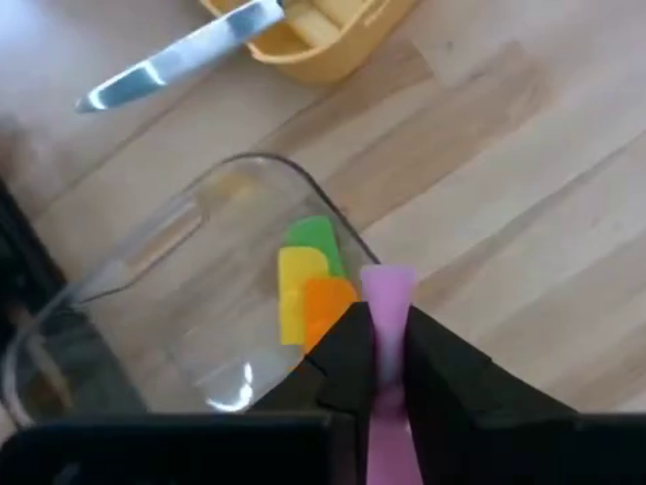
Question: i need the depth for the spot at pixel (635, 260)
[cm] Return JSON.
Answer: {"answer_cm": 27.5}

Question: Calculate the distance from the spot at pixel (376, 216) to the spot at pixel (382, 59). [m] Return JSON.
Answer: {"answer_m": 0.104}

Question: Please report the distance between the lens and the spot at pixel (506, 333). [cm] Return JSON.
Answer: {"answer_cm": 29.4}

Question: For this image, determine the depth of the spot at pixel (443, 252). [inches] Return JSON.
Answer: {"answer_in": 11.6}

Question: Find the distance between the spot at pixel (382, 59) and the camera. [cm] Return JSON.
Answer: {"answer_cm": 28.8}

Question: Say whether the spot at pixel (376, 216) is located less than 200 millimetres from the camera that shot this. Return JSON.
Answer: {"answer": false}

